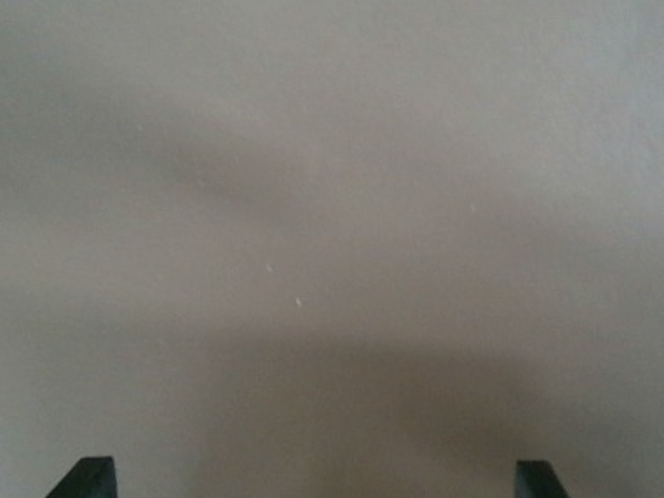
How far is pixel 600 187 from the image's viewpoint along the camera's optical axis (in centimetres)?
35.0

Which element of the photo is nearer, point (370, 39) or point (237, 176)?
point (370, 39)

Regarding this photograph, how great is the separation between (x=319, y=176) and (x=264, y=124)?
0.04 metres

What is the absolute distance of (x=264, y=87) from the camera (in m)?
0.35

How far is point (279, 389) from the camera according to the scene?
402 mm

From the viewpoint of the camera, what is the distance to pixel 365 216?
1.200ft

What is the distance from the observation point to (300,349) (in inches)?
15.48

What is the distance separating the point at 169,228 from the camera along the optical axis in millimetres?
377

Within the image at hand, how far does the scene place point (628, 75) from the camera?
1.089 ft

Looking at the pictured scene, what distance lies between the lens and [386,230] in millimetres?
367

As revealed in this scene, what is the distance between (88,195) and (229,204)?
0.08 meters

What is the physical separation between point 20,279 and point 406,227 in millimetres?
224

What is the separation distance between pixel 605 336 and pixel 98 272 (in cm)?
29.0

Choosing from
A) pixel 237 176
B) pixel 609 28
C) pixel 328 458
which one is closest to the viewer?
pixel 609 28

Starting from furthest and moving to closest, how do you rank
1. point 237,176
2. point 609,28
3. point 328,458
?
point 328,458, point 237,176, point 609,28

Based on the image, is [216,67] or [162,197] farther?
[162,197]

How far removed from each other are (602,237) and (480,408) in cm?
12.2

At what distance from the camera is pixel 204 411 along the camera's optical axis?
41.1 centimetres

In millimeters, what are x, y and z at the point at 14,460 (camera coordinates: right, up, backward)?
(-200, -134, -433)

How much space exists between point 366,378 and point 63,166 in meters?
0.21

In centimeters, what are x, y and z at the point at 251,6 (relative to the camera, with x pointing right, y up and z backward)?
(-4.0, 12.1, -33.7)

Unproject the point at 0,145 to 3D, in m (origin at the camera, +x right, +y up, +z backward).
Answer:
(-0.179, 0.056, -0.369)

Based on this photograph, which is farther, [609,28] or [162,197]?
[162,197]
